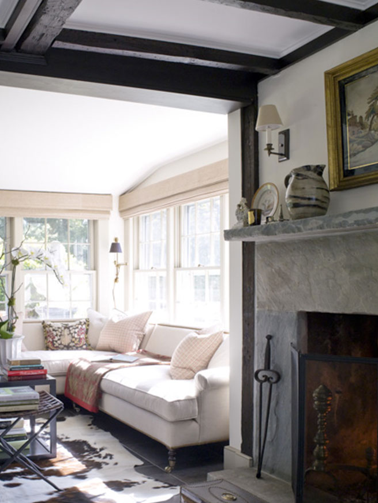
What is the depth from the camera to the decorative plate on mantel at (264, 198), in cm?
303.7
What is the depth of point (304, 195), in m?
2.63
